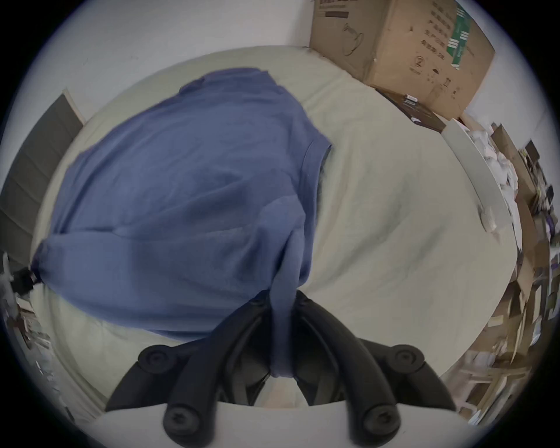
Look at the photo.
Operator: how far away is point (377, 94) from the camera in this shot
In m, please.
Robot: 0.269 m.
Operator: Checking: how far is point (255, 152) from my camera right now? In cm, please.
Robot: 17.0 cm.
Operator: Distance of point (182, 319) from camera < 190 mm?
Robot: Yes.
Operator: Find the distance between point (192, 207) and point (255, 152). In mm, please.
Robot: 89 mm.
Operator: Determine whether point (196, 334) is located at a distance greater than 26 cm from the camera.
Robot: No.
